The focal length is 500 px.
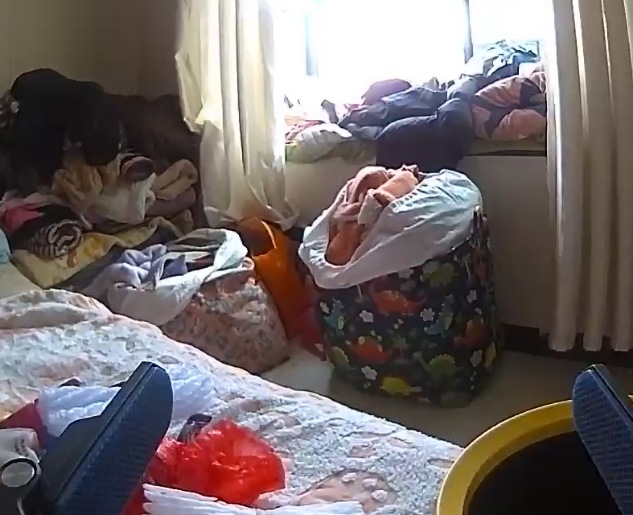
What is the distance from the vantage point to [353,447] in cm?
39.4

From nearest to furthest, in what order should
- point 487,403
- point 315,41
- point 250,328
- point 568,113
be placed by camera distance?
point 568,113 < point 487,403 < point 250,328 < point 315,41

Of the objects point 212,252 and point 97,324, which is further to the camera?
point 212,252

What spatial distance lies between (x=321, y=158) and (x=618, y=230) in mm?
1123

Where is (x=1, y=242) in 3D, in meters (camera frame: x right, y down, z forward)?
(-1.056, -0.035, 1.401)

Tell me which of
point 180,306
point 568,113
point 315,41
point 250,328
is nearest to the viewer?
point 568,113

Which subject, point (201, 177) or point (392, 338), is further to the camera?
point (201, 177)

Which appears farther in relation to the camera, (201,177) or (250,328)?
(201,177)

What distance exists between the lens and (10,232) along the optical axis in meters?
1.561

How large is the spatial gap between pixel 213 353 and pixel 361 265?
601 mm

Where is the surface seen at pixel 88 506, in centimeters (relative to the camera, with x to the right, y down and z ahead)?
(-4.3, 4.6, 7.6)

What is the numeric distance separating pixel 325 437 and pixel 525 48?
4.914ft

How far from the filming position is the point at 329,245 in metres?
1.323

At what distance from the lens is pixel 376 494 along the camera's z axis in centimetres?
33.7

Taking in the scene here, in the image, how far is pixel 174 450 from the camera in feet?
1.048

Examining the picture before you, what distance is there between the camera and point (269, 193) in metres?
1.930

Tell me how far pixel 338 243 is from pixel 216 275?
1.500ft

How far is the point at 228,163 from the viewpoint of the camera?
191.1cm

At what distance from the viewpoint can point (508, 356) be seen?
1483mm

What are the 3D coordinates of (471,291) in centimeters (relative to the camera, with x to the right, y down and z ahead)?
(40.6, 9.2, 125.2)

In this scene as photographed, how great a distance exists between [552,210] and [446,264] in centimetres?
35.4

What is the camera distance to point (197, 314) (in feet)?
4.839

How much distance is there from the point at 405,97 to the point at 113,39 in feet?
6.161
